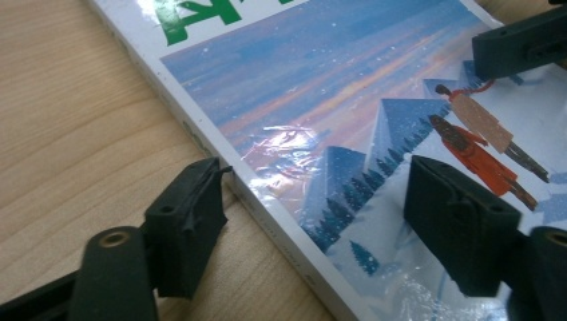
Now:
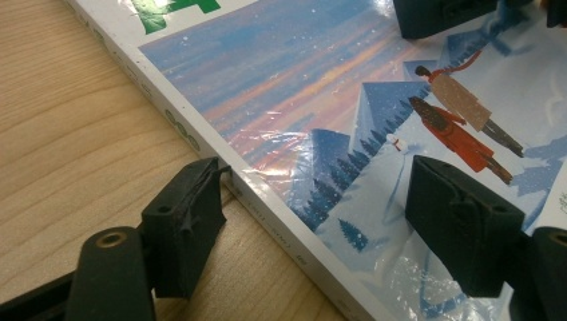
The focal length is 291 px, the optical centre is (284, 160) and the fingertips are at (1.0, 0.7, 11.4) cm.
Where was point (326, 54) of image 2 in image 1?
[346, 68]
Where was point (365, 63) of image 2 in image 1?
[385, 79]
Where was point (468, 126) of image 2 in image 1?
[490, 147]
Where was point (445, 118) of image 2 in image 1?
[466, 138]
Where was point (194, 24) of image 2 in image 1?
[215, 36]
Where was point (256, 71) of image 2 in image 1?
[273, 84]
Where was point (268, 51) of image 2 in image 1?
[287, 64]
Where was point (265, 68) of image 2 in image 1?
[283, 81]
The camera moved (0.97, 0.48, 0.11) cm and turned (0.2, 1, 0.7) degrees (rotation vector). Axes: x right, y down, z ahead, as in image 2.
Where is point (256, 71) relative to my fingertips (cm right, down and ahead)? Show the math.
Match in image 1: (273, 84)
Lens distortion: small
Without the rotation = (273, 84) rotated by (-0.2, -1, -0.7) degrees = (267, 85)
Disparity in y = 85 - 71 = 14 px
Pixels from centre = 85 - 160 = -75 px
Depth = (focal length · move down - pixels from centre · move ahead) / disparity = (291 · 0.48 - (-75) · 0.11) / 14 = (139.68 - (-8.25)) / 14 = 147.93 / 14 = 10.6 cm
Right of the camera = (x - centre x) · depth / focal length = (256 - 284) · 10.6 / 291 = -1.0 cm
Down from the camera = (y - centre y) · depth / focal length = (71 - 160) · 10.6 / 291 = -3.2 cm
Offset = (right, down, depth) - fingertips = (-1.0, -3.2, 10.6) - (1.0, 0.7, 11.4) = (-2.0, -3.9, -0.8) cm
Between the fingers? no
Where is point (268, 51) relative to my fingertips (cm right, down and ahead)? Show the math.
Match in image 1: (287, 64)
Lens distortion: small
Without the rotation = (287, 64) rotated by (-0.2, -1, -0.7) degrees = (281, 65)
Disparity in y = 65 - 51 = 14 px
Pixels from centre = 65 - 160 = -95 px
Depth = (focal length · move down - pixels from centre · move ahead) / disparity = (291 · 0.48 - (-95) · 0.11) / 14 = (139.68 - (-10.45)) / 14 = 150.13 / 14 = 10.7 cm
Right of the camera = (x - centre x) · depth / focal length = (268 - 284) · 10.7 / 291 = -0.6 cm
Down from the camera = (y - centre y) · depth / focal length = (51 - 160) · 10.7 / 291 = -4.0 cm
Offset = (right, down, depth) - fingertips = (-0.6, -4.0, 10.7) - (1.0, 0.7, 11.4) = (-1.6, -4.7, -0.7) cm
Between the fingers? no
